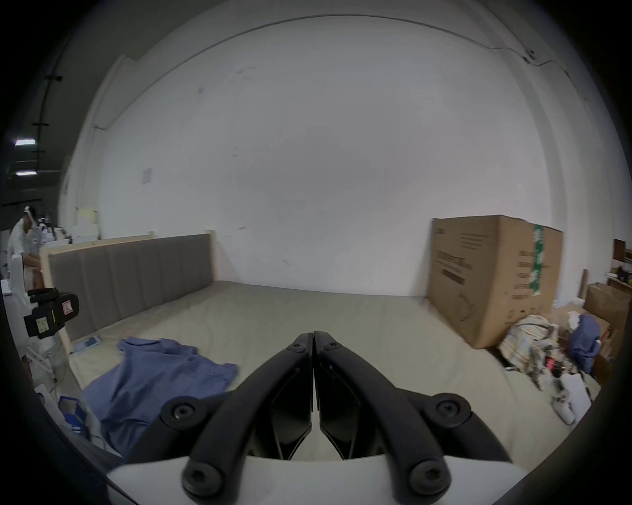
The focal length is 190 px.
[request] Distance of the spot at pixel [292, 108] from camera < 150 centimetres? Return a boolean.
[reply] True
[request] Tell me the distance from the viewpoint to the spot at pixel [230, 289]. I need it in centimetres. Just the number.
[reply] 113.3
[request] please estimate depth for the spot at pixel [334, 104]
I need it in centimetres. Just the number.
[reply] 100.7
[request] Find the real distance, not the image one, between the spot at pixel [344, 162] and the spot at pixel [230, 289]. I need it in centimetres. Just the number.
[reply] 108.8
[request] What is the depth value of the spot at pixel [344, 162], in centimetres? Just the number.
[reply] 106.3
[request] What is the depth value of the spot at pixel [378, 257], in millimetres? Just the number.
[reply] 1108
